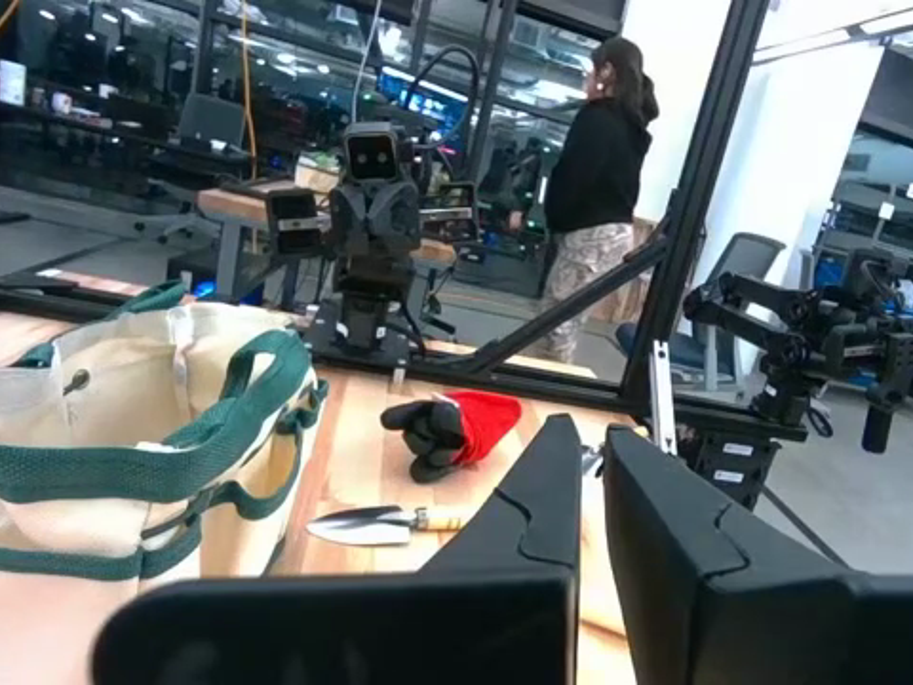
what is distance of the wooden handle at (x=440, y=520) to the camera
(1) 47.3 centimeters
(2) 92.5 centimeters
(1)
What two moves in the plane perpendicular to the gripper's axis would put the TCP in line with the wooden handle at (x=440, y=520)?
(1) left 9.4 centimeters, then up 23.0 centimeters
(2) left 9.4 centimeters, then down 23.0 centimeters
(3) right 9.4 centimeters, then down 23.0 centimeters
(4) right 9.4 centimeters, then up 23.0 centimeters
(2)
